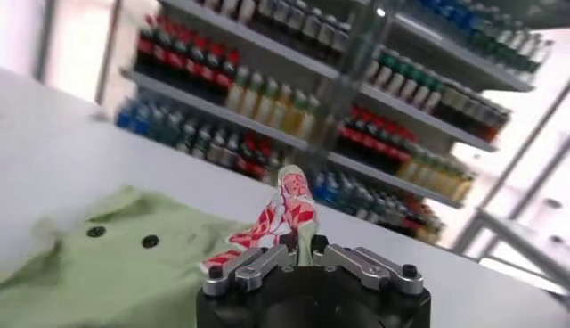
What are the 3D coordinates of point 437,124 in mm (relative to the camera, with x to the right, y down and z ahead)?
(770, -224, 1475)

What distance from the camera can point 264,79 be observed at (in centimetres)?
138.2

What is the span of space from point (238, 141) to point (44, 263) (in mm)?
1259

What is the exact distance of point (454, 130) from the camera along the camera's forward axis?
1.49 m

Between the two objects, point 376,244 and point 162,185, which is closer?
point 162,185

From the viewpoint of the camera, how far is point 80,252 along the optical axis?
29.4 centimetres

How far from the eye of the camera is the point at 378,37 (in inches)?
48.24

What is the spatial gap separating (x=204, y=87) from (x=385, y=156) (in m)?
0.96

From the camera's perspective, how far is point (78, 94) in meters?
1.97

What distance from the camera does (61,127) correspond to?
485 mm

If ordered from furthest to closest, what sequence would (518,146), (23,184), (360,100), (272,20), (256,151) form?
1. (518,146)
2. (360,100)
3. (256,151)
4. (272,20)
5. (23,184)

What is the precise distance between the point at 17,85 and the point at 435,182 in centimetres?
170.8

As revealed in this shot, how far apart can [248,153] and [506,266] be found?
2.63 m

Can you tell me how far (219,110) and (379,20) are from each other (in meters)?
0.78

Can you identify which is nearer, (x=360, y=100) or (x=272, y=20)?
(x=272, y=20)

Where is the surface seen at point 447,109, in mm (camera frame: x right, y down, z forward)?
(834, -305, 1499)

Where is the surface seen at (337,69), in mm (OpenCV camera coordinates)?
(247, -460, 1370)

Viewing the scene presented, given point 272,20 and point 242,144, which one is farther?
point 242,144

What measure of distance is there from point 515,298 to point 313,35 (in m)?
1.17

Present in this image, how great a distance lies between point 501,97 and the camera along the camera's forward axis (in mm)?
2009

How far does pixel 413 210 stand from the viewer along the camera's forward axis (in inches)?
64.59

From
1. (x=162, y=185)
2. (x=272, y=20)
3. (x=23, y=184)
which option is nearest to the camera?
(x=23, y=184)

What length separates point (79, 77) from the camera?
1.93 metres
